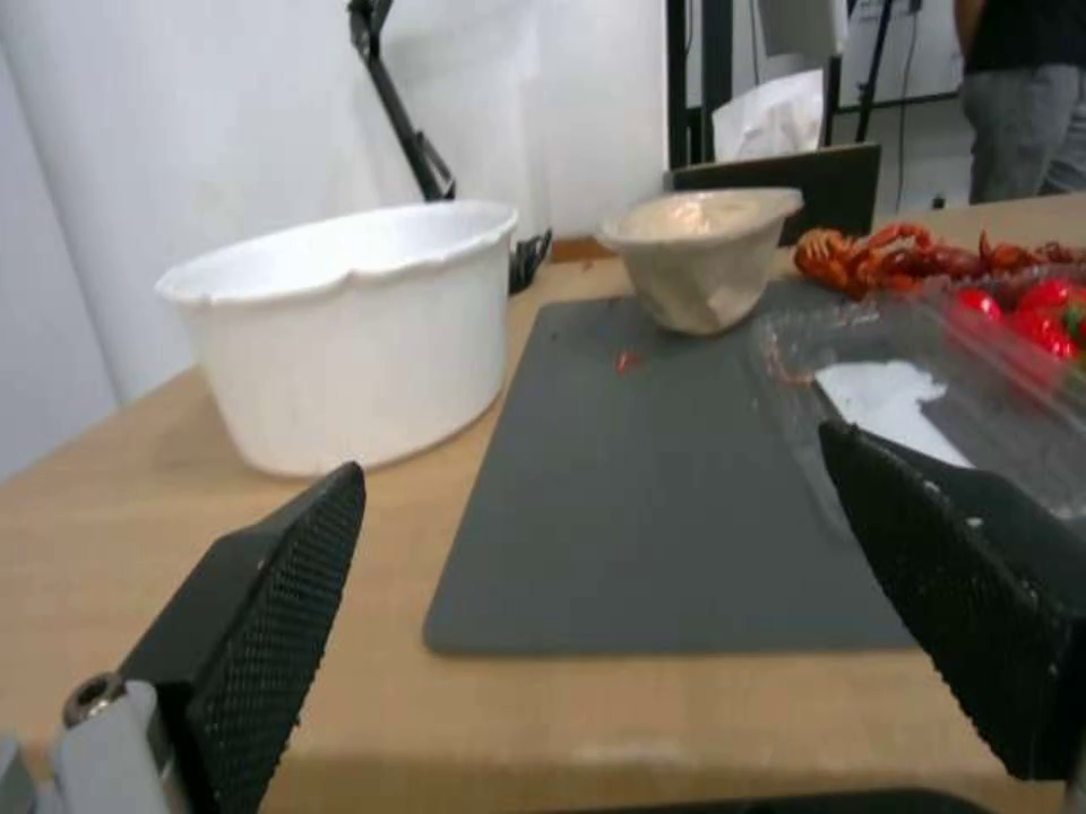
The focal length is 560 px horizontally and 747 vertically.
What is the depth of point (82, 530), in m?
0.32
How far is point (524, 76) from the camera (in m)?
0.72
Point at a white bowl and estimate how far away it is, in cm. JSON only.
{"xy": [351, 327], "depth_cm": 28.4}
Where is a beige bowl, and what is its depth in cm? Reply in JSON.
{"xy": [701, 256], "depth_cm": 37.4}
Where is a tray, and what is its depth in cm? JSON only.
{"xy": [940, 373], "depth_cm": 30.5}
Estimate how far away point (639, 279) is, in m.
0.42
